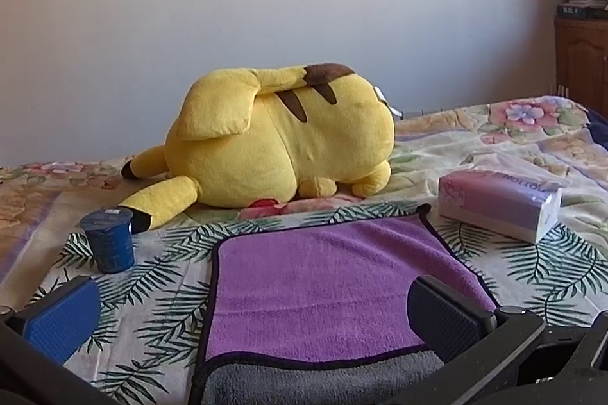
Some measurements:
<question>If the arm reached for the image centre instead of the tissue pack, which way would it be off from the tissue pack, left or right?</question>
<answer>Left</answer>
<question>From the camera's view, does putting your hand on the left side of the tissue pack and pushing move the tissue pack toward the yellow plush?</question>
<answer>No</answer>
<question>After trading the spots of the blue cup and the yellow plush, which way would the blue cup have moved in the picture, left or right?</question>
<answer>Right</answer>
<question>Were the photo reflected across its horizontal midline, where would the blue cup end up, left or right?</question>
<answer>Left</answer>
